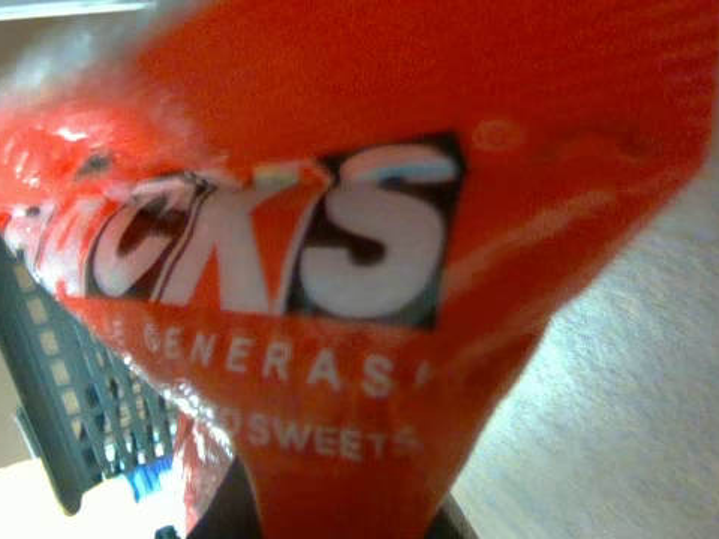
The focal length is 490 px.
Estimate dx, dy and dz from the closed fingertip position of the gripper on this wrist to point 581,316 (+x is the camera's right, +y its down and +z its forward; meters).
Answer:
(0.075, -0.020, 0.059)

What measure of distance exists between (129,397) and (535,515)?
46.5 centimetres

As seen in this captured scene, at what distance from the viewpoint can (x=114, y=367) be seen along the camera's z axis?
514 mm

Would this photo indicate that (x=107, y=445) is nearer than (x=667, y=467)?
No

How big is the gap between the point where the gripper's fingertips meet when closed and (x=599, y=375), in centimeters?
9.9

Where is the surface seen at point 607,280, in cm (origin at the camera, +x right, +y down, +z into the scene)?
(7.0, 0.3, 14.2)

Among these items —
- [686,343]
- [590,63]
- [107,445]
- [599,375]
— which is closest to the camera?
[590,63]

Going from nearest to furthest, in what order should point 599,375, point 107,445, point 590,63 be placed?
point 590,63, point 599,375, point 107,445

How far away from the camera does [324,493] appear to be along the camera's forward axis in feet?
0.206

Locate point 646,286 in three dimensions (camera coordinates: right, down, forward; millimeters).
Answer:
(74, 4, 132)

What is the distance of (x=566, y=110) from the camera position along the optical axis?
0.301ft

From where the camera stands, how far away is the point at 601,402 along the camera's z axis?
155 millimetres

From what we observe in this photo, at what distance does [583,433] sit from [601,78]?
12.0 centimetres

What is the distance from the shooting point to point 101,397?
0.509m

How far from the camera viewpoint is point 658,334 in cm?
13.2

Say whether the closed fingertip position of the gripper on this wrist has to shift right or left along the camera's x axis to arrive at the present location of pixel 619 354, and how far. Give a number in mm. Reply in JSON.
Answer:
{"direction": "right", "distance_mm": 82}

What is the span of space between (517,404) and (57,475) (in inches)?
19.86

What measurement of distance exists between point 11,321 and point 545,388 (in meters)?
0.478

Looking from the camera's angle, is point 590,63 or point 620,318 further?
point 620,318

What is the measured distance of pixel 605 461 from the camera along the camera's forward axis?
0.159 m

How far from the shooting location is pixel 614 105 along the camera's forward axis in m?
0.090

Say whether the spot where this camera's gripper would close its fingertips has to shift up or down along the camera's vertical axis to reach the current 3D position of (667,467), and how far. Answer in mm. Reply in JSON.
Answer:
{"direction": "down", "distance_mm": 20}

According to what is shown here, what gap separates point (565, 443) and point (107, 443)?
511 mm

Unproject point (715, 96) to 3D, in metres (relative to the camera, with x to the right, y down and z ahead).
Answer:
(0.074, -0.036, 0.106)

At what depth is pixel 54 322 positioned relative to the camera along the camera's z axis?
47.1cm

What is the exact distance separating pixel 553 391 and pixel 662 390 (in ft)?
0.136
